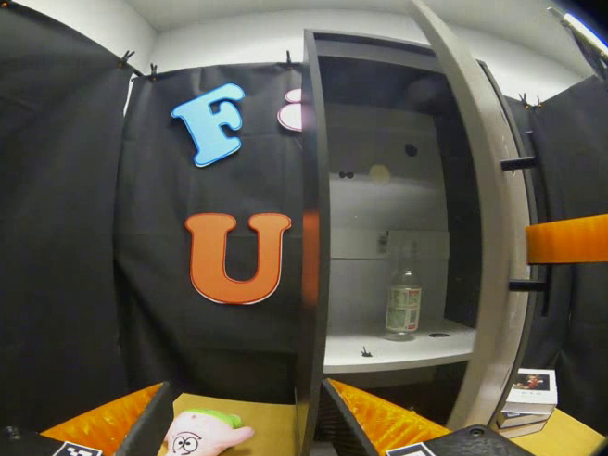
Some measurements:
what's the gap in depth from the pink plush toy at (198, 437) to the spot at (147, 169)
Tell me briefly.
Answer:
Around 0.472m, I think.
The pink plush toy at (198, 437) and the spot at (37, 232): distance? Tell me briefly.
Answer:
0.674m
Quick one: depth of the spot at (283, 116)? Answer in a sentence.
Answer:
The spot at (283, 116) sits about 0.960m away.
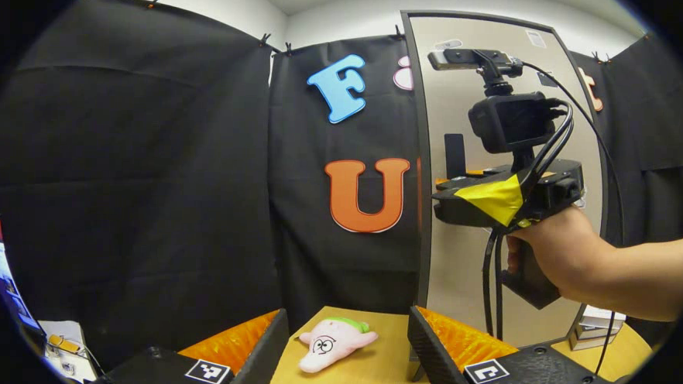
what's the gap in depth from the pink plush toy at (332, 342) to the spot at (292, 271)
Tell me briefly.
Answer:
Around 0.457m, I think.
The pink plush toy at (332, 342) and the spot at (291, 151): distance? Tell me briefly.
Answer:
0.793m
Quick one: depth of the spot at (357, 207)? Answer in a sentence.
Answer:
The spot at (357, 207) sits about 0.869m away.
